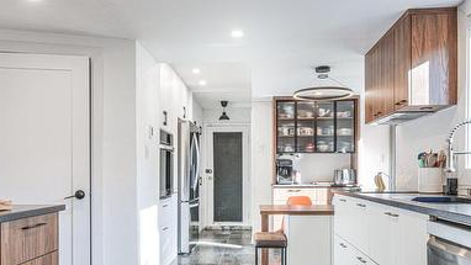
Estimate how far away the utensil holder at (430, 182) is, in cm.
299.0
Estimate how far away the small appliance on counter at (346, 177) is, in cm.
650.4
